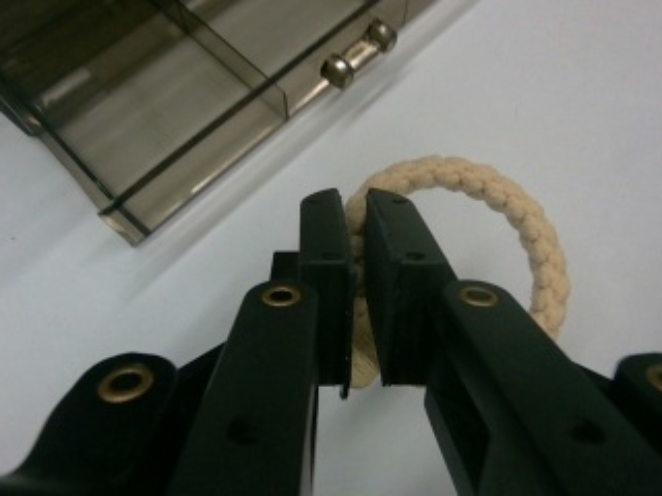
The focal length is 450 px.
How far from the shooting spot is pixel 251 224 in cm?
17.3

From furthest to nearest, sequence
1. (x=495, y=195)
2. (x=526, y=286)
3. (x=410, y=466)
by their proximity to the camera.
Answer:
(x=526, y=286) > (x=410, y=466) > (x=495, y=195)

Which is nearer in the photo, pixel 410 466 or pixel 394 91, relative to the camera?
pixel 410 466

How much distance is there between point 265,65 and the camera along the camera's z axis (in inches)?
7.78

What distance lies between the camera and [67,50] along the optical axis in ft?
0.618

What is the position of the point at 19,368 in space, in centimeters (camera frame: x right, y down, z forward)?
(-11.0, 4.3, 15.5)

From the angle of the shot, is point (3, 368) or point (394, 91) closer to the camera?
point (3, 368)

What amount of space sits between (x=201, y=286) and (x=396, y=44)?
12.6 centimetres

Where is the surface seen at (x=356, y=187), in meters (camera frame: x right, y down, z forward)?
(0.010, -0.024, 0.178)

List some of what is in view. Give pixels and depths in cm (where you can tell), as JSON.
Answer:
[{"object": "open drawer", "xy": [162, 114], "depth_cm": 18.9}, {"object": "ring", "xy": [526, 220]}, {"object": "small metal handle", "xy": [358, 56], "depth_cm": 18.0}]

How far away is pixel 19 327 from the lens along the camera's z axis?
16.1 cm

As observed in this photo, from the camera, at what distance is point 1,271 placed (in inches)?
6.60

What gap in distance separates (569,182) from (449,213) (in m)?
0.049

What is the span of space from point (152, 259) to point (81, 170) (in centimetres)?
4.7

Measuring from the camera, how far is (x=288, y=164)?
18.3cm

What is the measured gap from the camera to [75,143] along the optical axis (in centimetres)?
18.3

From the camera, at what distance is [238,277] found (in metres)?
0.166

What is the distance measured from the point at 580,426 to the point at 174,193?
150 mm
